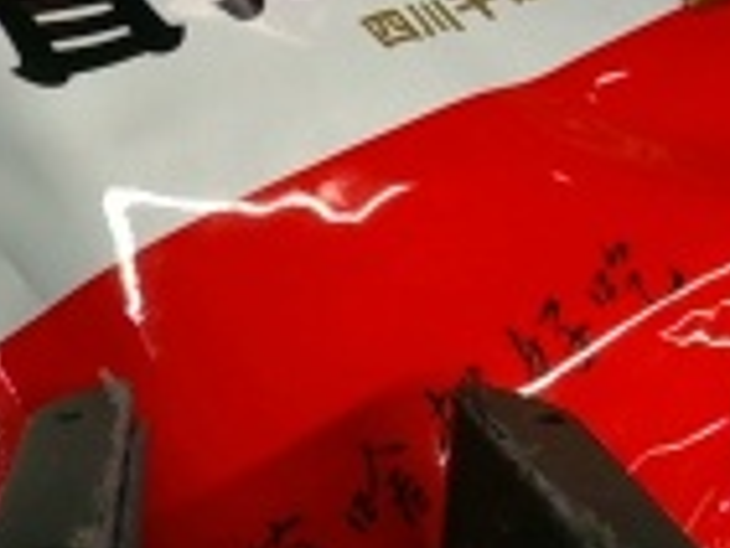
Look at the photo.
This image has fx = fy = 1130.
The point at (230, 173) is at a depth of 10.8cm.
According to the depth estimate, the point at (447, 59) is 12.9cm from the camera.
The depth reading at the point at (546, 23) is 13.9cm.
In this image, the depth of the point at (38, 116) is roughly 10.2cm.
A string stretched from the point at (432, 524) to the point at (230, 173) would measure 3.8cm.
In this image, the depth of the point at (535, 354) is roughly 11.2cm.
